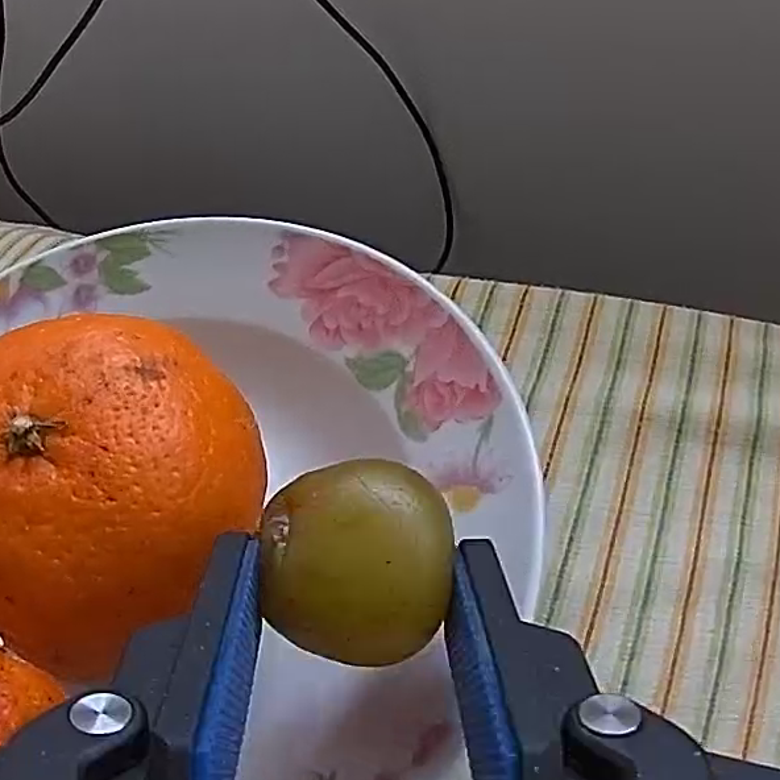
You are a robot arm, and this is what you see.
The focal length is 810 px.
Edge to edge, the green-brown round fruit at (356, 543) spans 2.7 centimeters.
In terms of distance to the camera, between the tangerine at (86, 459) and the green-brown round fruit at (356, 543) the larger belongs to the tangerine.
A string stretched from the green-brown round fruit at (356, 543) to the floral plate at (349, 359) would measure 8.3 centimeters.
